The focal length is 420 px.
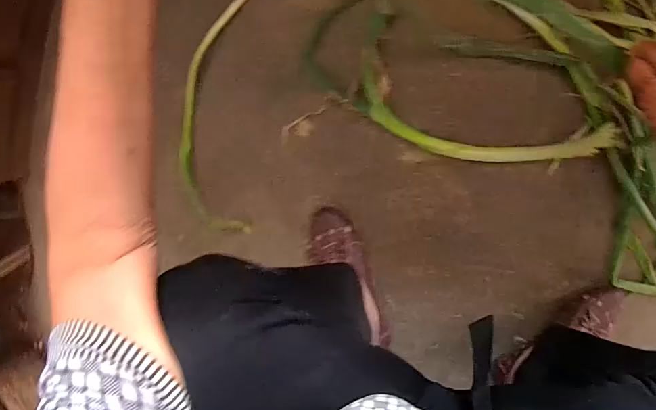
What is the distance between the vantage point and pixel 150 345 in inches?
7.75

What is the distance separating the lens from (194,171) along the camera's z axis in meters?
0.662

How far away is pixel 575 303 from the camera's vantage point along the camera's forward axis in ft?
1.616

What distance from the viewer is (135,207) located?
23.4cm

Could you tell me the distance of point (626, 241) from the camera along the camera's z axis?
0.446 m

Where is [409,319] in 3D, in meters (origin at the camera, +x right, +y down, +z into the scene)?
(0.115, 0.167, 0.586)

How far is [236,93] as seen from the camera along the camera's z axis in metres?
0.602

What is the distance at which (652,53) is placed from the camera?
244mm

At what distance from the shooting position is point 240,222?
25.51 inches

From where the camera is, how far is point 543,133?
18.04 inches
